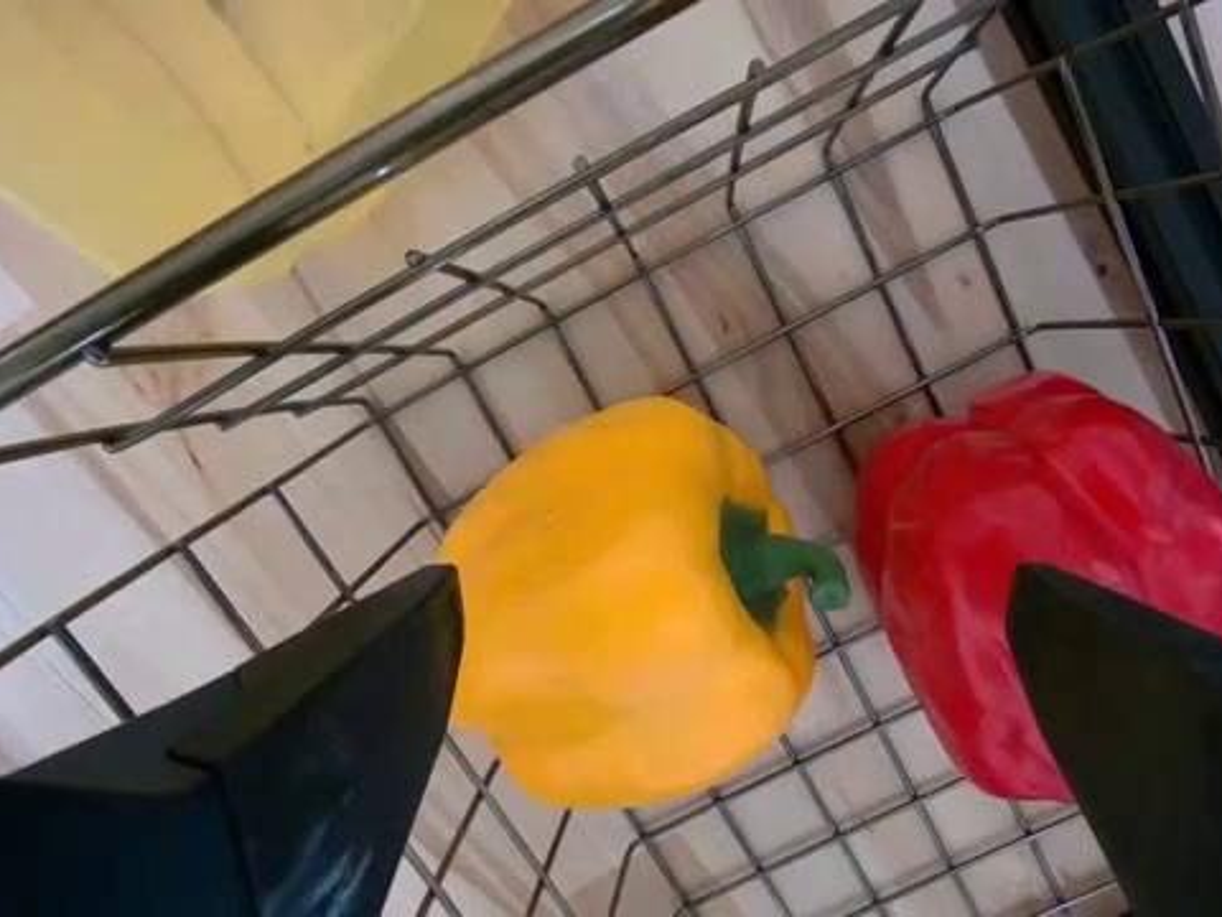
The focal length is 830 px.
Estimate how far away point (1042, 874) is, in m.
0.250
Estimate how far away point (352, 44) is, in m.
0.185
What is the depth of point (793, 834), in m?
0.243
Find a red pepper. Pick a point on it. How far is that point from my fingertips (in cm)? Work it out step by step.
Where the fingertips would meet: at (742, 606), depth ≈ 10.9 cm
Red pepper: at (1042, 482), depth ≈ 15.2 cm
Ahead = object depth - fingertip depth = 15.2 - 10.9 = 4.3 cm
Right of the fingertips ≈ 6.0 cm
Down from the fingertips ≈ -1.5 cm
Distance = sqrt(ahead^2 + right^2 + down^2) = sqrt(4.3^2 + 6.0^2 + (-1.5)^2) = 7.5 cm
